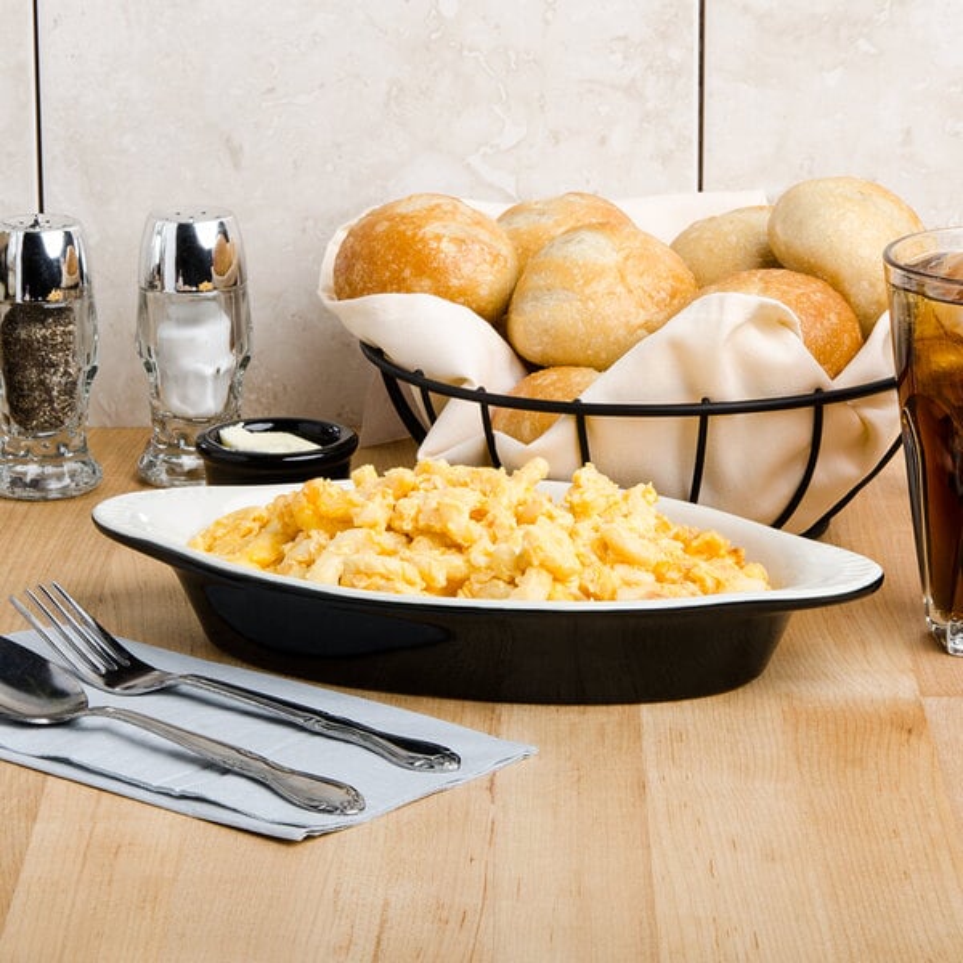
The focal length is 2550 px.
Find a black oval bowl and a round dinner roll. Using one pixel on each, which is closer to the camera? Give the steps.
Black oval bowl: pixel (491, 629), depth ≈ 77.5 cm
Round dinner roll: pixel (596, 296), depth ≈ 93.9 cm
Compare the depths: 77.5 < 93.9
Closer: black oval bowl
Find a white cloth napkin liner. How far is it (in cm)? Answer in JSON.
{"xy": [655, 374], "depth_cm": 89.6}
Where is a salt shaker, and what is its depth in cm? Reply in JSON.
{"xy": [191, 334], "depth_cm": 103.9}
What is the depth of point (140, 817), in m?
0.732
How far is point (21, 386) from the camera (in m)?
1.014
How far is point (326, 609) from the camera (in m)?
0.787
